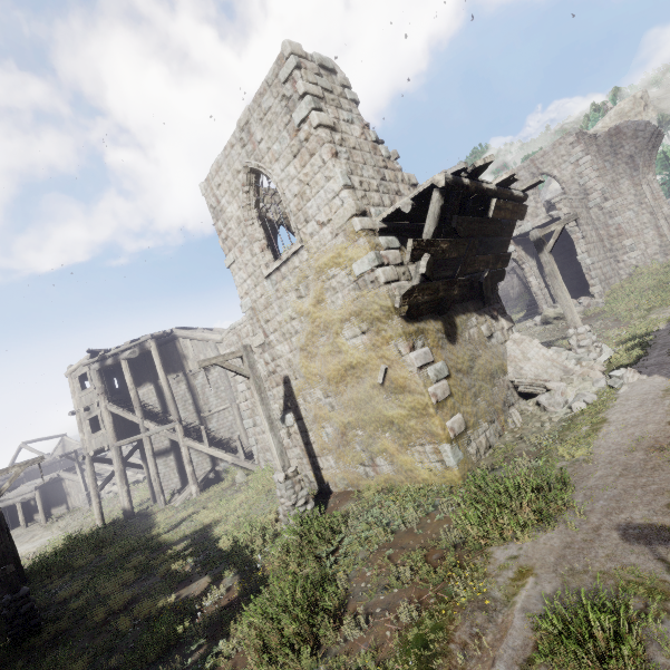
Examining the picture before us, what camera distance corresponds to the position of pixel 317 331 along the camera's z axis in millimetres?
10031

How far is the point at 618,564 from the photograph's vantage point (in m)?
4.20

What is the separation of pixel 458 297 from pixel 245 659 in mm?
9002

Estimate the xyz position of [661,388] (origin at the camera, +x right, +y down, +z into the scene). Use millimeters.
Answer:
(7115, 1158, 7783)

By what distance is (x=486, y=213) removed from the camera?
375 inches

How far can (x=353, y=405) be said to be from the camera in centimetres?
957

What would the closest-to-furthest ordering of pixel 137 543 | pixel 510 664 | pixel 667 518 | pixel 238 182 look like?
pixel 510 664 → pixel 667 518 → pixel 238 182 → pixel 137 543

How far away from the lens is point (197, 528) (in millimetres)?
14351

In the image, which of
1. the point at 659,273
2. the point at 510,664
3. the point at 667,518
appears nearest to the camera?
the point at 510,664

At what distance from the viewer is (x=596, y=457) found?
254 inches

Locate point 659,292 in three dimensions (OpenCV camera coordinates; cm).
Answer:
(1460, -192, 1602)

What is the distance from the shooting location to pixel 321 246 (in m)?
9.27

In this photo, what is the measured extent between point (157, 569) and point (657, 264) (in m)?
30.9

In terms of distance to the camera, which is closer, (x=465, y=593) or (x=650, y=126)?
(x=465, y=593)

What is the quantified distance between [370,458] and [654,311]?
1306 cm

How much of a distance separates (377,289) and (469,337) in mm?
3418

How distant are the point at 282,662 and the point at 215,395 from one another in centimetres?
1896

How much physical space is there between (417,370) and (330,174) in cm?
511

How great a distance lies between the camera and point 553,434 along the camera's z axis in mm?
8302

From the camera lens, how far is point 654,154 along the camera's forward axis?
21871 millimetres

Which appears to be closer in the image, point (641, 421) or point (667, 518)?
point (667, 518)

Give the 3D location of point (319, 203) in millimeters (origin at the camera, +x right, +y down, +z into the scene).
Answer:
(-399, -3353, 9021)

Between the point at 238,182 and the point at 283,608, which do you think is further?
the point at 238,182
